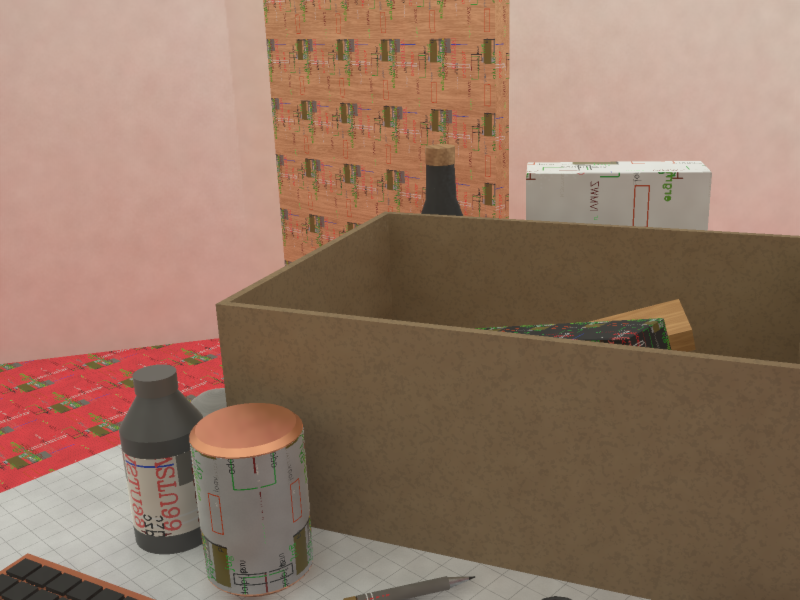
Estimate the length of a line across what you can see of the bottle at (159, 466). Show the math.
Physical span ≈ 13.6 cm
Edges: (159, 553), (161, 364)
Apparent span = sqrt((161 - 159)^2 + (553 - 364)^2) = 189 px
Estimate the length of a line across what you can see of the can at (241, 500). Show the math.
Physical span ≈ 7.1 cm
Edges: (198, 506), (308, 493)
Apparent span = sqrt((308 - 198)^2 + (506 - 493)^2) = 111 px
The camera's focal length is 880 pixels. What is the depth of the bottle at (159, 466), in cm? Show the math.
Depth = focal length * physical span / apparent span = 880 * 13.6 / 189 = 63.3 cm
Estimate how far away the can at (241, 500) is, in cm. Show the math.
Depth = focal length * physical span / apparent span = 880 * 7.1 / 111 = 56.3 cm
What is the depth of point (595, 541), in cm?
56.6
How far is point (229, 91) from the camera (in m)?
3.015
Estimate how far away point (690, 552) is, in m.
0.542
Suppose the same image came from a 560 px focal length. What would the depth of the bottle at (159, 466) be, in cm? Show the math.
Depth = focal length * physical span / apparent span = 560 * 13.6 / 189 = 40.3 cm
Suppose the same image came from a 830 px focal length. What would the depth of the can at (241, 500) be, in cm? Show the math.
Depth = focal length * physical span / apparent span = 830 * 7.1 / 111 = 53.1 cm
